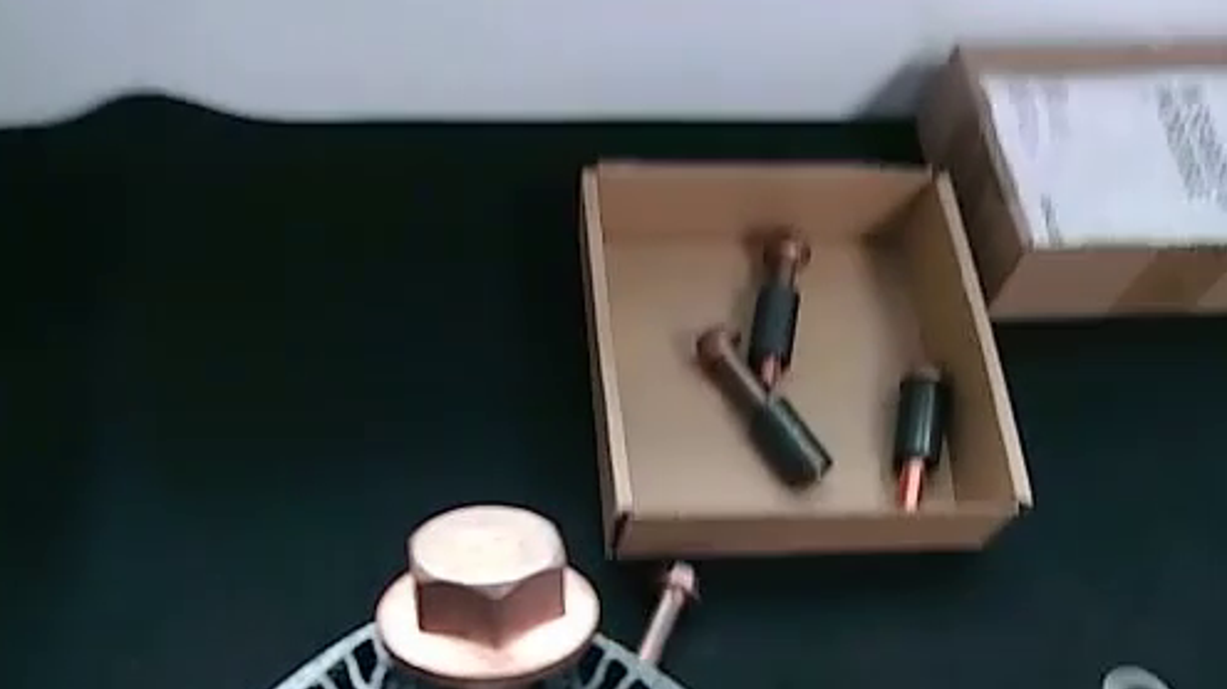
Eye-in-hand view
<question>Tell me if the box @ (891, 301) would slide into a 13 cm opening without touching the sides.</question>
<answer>no</answer>
